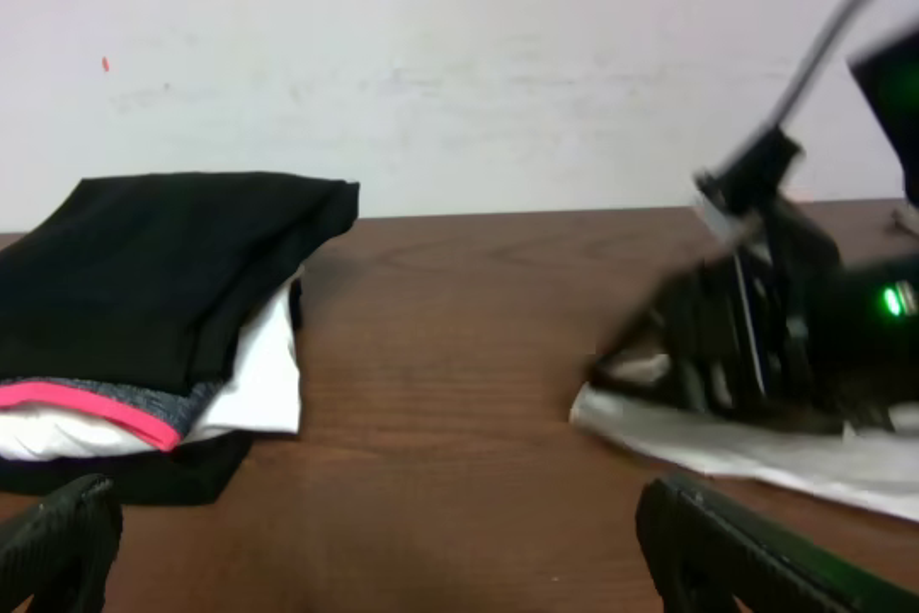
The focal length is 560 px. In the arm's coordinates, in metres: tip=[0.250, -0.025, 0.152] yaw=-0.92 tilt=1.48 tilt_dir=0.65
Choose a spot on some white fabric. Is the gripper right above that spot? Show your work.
White fabric: at (856, 469)
Where the gripper would land: below the picture
Error right in the picture ≈ 0.261 m
Error up in the picture ≈ 0.146 m
Picture right, in the arm's axes = (cos(yaw), sin(yaw)) = (cos(-0.92), sin(-0.92)) = (0.606, -0.796)
Picture up, in the arm's axes = (-sin(yaw), cos(yaw)) = (0.796, 0.606)
Move = error right · picture right + error up · picture up = 0.261 · (0.606, -0.796) + 0.146 · (0.796, 0.606) = (0.274, -0.119) m
New position = tip + move = (0.250, -0.025) + (0.274, -0.119) = (0.524, -0.144) m
Length of the move = √(0.274² + (-0.119)²) = 0.299 m
Lined up (within 0.02 m)? 0.299 ≥ 0.02, so no
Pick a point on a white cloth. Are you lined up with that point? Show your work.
White cloth: at (34, 433)
Where the gripper would land: below the picture
Error right in the picture ≈ -0.179 m
Error up in the picture ≈ 0.145 m
Picture right, in the arm's axes = (cos(yaw), sin(yaw)) = (cos(-0.92), sin(-0.92)) = (0.606, -0.796)
Picture up, in the arm's axes = (-sin(yaw), cos(yaw)) = (0.796, 0.606)
Move = error right · picture right + error up · picture up = -0.179 · (0.606, -0.796) + 0.145 · (0.796, 0.606) = (0.007, 0.230) m
New position = tip + move = (0.250, -0.025) + (0.007, 0.230) = (0.257, 0.205) m
Length of the move = √(0.007² + 0.230²) = 0.230 m
Lined up (within 0.02 m)? 0.230 ≥ 0.02, so no
